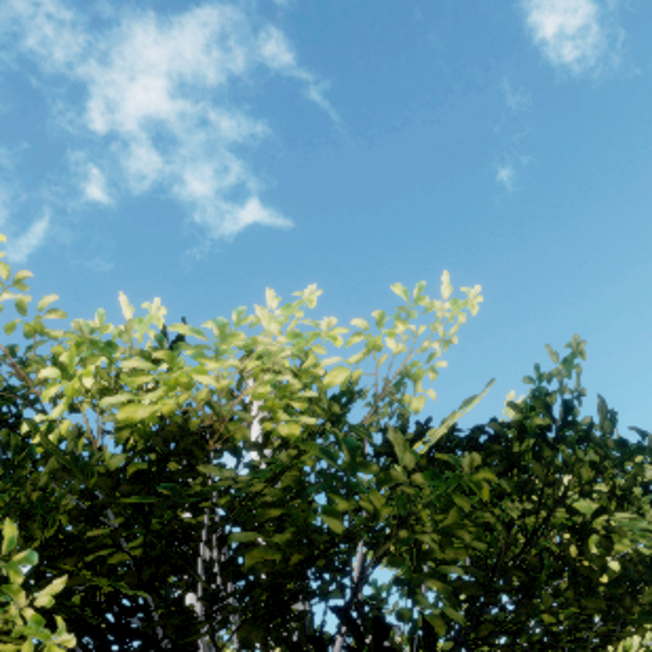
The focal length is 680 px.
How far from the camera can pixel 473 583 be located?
4.83m

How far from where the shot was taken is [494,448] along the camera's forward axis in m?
5.74

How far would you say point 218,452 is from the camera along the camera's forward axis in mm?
6074

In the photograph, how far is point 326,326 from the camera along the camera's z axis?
4382mm

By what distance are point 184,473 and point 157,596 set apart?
150cm

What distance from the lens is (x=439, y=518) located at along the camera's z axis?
5.86 m

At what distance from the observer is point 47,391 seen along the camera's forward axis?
523cm

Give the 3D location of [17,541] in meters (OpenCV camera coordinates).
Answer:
(-1.81, 1.36, 4.39)

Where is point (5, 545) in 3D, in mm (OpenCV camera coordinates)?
(-1723, 1262, 4018)

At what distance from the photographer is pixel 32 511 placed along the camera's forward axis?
14.7ft

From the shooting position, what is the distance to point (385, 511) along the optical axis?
4.58 metres

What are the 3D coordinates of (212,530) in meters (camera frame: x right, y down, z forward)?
(-0.82, 1.60, 5.23)

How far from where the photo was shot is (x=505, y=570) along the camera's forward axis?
4.68 meters
